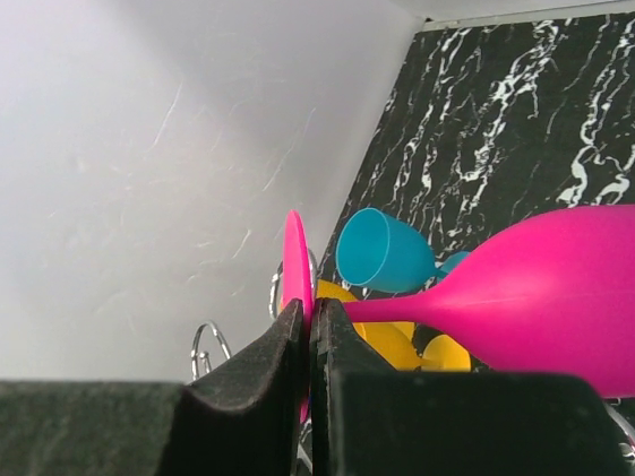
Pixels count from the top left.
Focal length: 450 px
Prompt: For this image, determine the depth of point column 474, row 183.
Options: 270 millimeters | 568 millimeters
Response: 568 millimeters

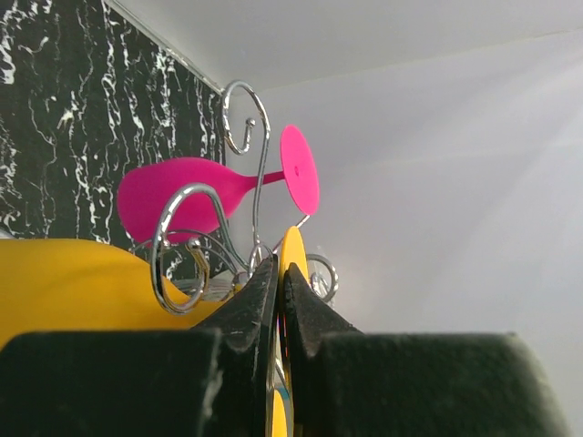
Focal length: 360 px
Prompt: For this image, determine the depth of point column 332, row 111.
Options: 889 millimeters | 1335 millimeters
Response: 889 millimeters

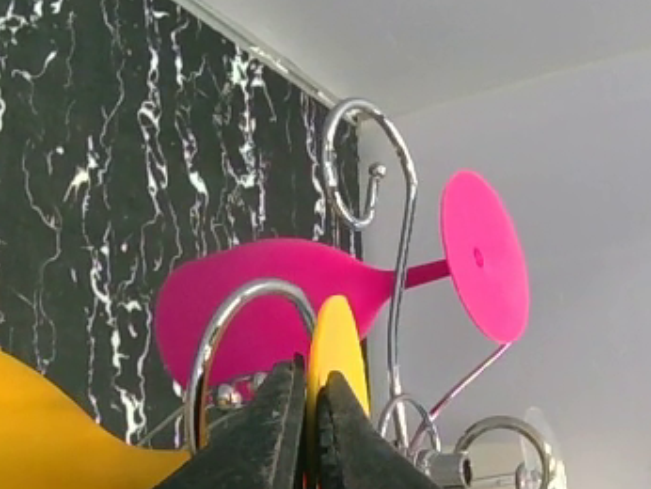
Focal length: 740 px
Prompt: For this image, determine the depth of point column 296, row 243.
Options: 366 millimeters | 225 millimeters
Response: 366 millimeters

